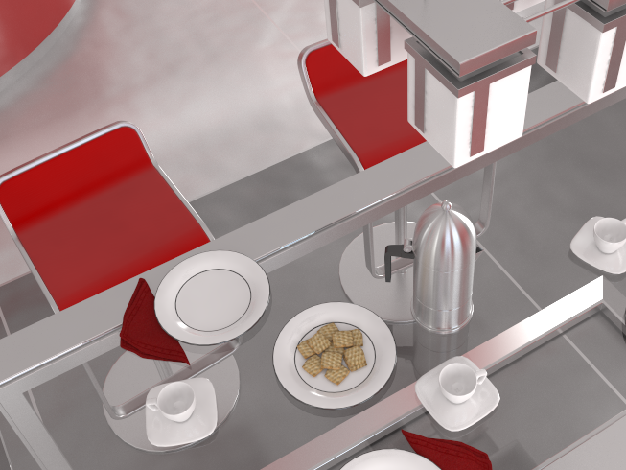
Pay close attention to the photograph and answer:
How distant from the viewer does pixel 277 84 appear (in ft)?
11.6

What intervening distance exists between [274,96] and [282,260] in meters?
1.95

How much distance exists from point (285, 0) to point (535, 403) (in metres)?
2.91

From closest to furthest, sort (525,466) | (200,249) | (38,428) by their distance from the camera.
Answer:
(525,466) → (38,428) → (200,249)

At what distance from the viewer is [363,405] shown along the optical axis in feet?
4.71

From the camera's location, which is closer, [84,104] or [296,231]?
[296,231]

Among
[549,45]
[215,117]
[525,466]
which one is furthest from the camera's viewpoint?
[215,117]

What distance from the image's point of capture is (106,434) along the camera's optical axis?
1444 millimetres

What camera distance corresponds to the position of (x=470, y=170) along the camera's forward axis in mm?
1761

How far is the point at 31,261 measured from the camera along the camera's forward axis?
2.05 meters

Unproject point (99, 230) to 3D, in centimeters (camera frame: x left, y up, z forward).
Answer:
(52, 1, 209)

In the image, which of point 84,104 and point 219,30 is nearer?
point 84,104

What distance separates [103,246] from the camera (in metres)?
2.06

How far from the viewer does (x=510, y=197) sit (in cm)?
170

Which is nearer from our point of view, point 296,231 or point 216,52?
point 296,231

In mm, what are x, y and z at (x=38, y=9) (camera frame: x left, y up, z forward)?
(1173, 967, 3630)

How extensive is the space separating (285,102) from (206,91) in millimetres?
347

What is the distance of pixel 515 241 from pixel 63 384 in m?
0.87

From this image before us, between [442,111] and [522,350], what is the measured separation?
0.67 m

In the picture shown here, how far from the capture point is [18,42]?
358cm

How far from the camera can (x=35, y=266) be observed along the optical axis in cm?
204

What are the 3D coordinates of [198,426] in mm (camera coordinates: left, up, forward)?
(187, -313, 1426)

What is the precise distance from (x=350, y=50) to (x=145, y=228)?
1108 mm
